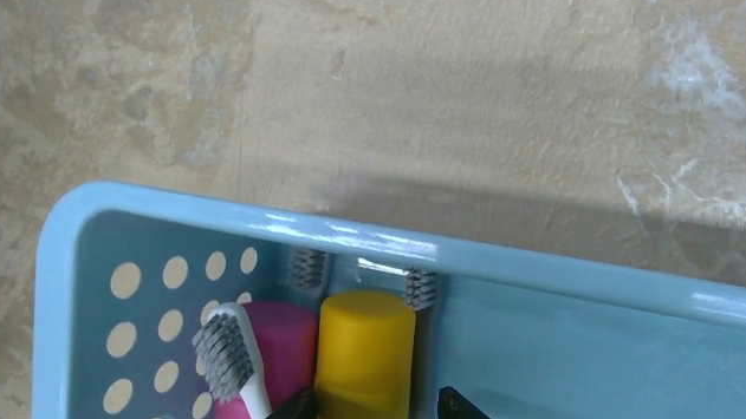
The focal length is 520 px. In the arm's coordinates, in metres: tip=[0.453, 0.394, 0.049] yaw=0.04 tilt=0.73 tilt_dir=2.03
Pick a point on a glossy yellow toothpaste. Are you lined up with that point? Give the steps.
Glossy yellow toothpaste: at (365, 331)
Going straight down, the gripper lands at: (376, 392)
Error right in the picture ≈ -0.001 m
Error up in the picture ≈ 0.019 m
Picture right, in the arm's axes = (cos(yaw), sin(yaw)) = (cos(0.04), sin(0.04)) = (0.999, 0.040)
Picture up, in the arm's axes = (-sin(yaw), cos(yaw)) = (-0.040, 0.999)
Move = error right · picture right + error up · picture up = -0.001 · (0.999, 0.040) + 0.019 · (-0.040, 0.999) = (-0.002, 0.019) m
Goal = tip + move = (0.453, 0.394) + (-0.002, 0.019) = (0.451, 0.413) m
Length of the move = √((-0.002)² + 0.019²) = 0.019 m
Lined up (within 0.02 m)? 0.019 < 0.02, so yes
